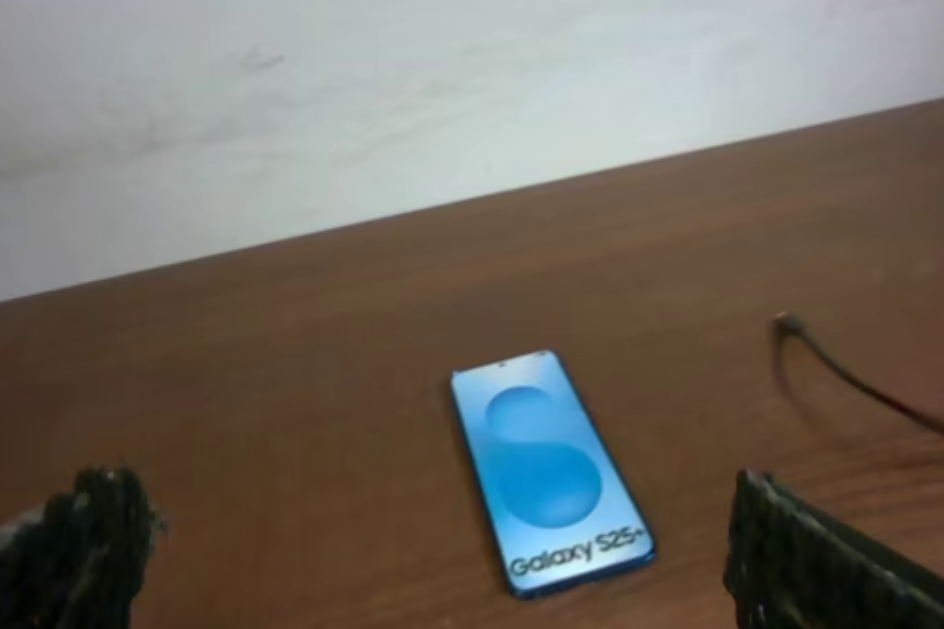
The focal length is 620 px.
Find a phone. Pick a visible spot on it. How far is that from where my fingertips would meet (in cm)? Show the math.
Where the fingertips would meet: at (444, 507), depth ≈ 9.5 cm
Phone: at (569, 526), depth ≈ 31.4 cm
Forward = object depth - fingertip depth = 31.4 - 9.5 = 21.9 cm
Right of the fingertips ≈ 6.2 cm
Down from the fingertips ≈ 8.7 cm
Straight-line distance = √(forward² + right² + down²) = √(21.9² + 6.2² + 8.7²) = 24.4 cm
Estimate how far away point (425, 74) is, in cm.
55.7
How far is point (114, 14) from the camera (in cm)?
48.6
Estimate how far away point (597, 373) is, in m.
0.407
